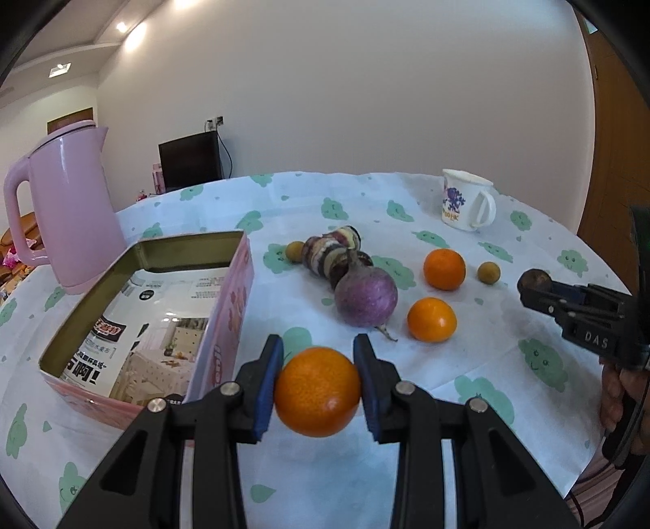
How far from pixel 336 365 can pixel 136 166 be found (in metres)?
3.222

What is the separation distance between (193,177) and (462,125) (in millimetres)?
1873

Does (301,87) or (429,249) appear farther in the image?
(301,87)

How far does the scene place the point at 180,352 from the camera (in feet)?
0.550

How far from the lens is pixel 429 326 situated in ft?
0.549

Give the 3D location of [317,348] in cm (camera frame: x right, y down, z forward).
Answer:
(-0.1, 3.0, 10.3)

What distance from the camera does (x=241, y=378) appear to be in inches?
3.36

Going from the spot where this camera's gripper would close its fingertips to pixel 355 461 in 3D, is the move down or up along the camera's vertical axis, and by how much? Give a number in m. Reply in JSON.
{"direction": "down", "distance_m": 0.064}

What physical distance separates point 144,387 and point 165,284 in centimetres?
13.5

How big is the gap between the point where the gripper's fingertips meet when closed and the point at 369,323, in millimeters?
64

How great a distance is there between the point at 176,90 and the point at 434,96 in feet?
6.632

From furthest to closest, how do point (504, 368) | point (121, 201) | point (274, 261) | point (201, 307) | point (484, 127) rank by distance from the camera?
point (121, 201), point (484, 127), point (274, 261), point (201, 307), point (504, 368)

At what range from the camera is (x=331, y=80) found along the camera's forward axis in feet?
3.539

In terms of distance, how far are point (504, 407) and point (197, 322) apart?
253 mm

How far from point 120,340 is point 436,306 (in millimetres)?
270

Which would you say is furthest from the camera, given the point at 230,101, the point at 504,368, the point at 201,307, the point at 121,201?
the point at 121,201

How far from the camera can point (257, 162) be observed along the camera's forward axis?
1539 mm

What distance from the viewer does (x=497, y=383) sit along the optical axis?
0.138 m

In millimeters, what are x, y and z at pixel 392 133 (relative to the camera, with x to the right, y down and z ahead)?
(398, -779, 1132)

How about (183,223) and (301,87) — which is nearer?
(183,223)

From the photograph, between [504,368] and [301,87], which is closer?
[504,368]

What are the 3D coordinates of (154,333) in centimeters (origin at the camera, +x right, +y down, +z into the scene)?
(-14.5, 4.8, 18.1)

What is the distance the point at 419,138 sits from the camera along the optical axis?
1.088 meters

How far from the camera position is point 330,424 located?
81mm

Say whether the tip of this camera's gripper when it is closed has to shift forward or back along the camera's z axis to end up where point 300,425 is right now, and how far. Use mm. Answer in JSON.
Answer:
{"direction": "back", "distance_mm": 49}

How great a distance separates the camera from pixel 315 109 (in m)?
1.213

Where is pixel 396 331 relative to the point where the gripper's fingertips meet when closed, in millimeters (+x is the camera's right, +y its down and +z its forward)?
(64, 8, 61)
